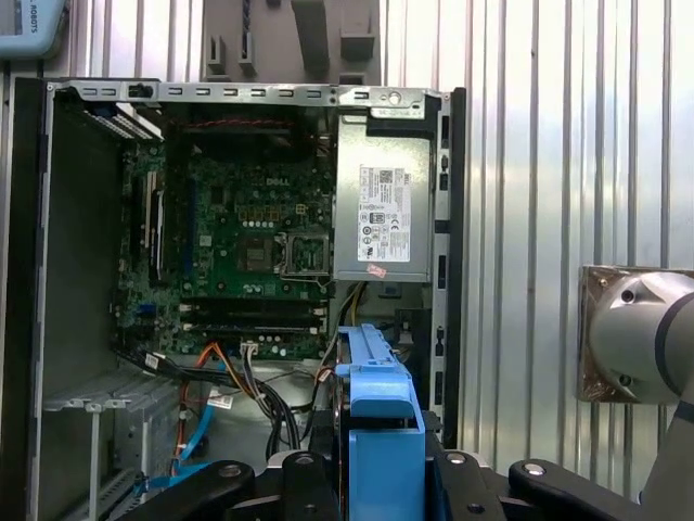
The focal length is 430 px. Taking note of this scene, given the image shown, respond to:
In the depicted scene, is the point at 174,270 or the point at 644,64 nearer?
the point at 174,270

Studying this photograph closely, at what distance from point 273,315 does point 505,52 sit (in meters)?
0.419

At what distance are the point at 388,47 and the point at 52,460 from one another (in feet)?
1.807

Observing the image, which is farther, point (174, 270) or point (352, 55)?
point (352, 55)

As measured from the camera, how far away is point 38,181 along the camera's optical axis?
34.1 centimetres

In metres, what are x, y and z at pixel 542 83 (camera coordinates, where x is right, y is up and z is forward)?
(0.240, 0.221, 0.517)

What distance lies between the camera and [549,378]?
1.674ft

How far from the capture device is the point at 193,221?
494 mm

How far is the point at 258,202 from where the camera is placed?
494 millimetres

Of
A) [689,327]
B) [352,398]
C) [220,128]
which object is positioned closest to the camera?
[352,398]

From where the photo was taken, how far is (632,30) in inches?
20.40

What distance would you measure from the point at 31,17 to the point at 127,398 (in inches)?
17.43

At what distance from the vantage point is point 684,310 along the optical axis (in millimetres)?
400

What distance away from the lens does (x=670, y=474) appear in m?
0.339

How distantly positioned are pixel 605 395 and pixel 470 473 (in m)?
0.488

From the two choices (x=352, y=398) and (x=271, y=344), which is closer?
(x=352, y=398)

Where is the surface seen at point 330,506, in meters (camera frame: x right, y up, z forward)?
(-0.003, -0.051, 0.090)

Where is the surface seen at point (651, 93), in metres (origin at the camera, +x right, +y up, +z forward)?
(0.372, 0.208, 0.516)

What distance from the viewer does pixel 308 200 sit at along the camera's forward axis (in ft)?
1.618

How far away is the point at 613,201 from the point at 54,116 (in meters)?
0.587

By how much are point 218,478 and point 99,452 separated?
323 millimetres

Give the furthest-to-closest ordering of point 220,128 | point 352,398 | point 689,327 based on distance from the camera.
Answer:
1. point 689,327
2. point 220,128
3. point 352,398

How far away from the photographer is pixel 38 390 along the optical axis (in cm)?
34.2
